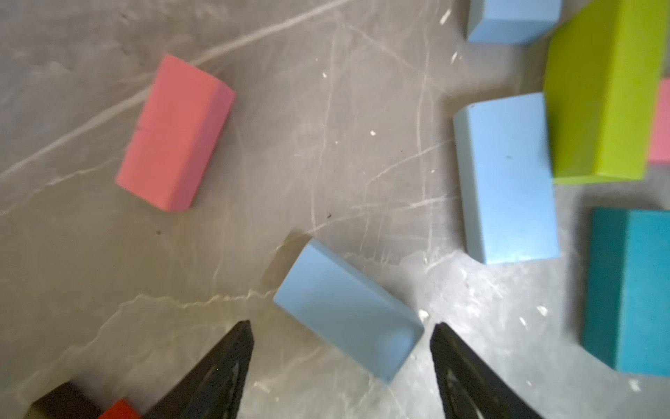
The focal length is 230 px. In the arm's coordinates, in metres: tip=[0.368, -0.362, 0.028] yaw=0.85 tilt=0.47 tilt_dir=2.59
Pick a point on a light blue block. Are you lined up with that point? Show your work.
Light blue block: pixel (347, 308)
Where the gripper would land: (337, 332)
Offset right in the picture ≈ 0.004 m
Offset up in the picture ≈ 0.010 m
Picture right, in the arm's axes = (cos(yaw), sin(yaw)) = (cos(0.85), sin(0.85)) = (0.660, 0.751)
Picture up, in the arm's axes = (-sin(yaw), cos(yaw)) = (-0.751, 0.660)
Move = offset right × picture right + offset up × picture up = 0.004 × (0.660, 0.751) + 0.010 × (-0.751, 0.660) = (-0.005, 0.010) m
Goal = tip + move = (0.368, -0.362) + (-0.005, 0.010) = (0.363, -0.352) m
Length of the move = √((-0.005)² + 0.010²) = 0.011 m
Lined up (within 0.02 m)? 0.011 < 0.02, so yes
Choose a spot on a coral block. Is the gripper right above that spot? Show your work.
Coral block: pixel (173, 133)
Where the gripper would land: (337, 332)
Offset right in the picture ≈ -0.070 m
Offset up in the picture ≈ 0.078 m
Picture right, in the arm's axes = (cos(yaw), sin(yaw)) = (cos(0.85), sin(0.85)) = (0.660, 0.751)
Picture up, in the arm's axes = (-sin(yaw), cos(yaw)) = (-0.751, 0.660)
Move = offset right × picture right + offset up × picture up = -0.070 × (0.660, 0.751) + 0.078 × (-0.751, 0.660) = (-0.105, -0.001) m
Goal = tip + move = (0.368, -0.362) + (-0.105, -0.001) = (0.263, -0.363) m
Length of the move = √((-0.105)² + (-0.001)²) = 0.105 m
Lined up (within 0.02 m)? 0.105 ≥ 0.02, so no
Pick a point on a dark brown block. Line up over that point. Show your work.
Dark brown block: pixel (65, 402)
Where the gripper would land: (337, 332)
Offset right in the picture ≈ -0.141 m
Offset up in the picture ≈ -0.045 m
Picture right, in the arm's axes = (cos(yaw), sin(yaw)) = (cos(0.85), sin(0.85)) = (0.660, 0.751)
Picture up, in the arm's axes = (-sin(yaw), cos(yaw)) = (-0.751, 0.660)
Move = offset right × picture right + offset up × picture up = -0.141 × (0.660, 0.751) + (-0.045) × (-0.751, 0.660) = (-0.059, -0.136) m
Goal = tip + move = (0.368, -0.362) + (-0.059, -0.136) = (0.309, -0.498) m
Length of the move = √((-0.059)² + (-0.136)²) = 0.148 m
Lined up to begin with (within 0.02 m)? 0.148 ≥ 0.02, so no
